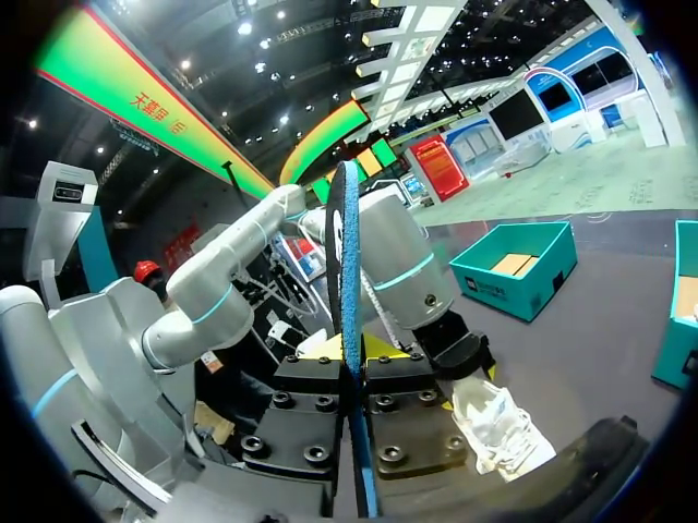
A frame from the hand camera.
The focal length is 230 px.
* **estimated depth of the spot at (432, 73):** 6303 millimetres
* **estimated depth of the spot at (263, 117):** 6093 millimetres
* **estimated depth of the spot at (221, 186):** 7051 millimetres
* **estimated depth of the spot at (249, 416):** 1105 millimetres
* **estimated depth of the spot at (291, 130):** 7366 millimetres
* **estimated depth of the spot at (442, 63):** 5863 millimetres
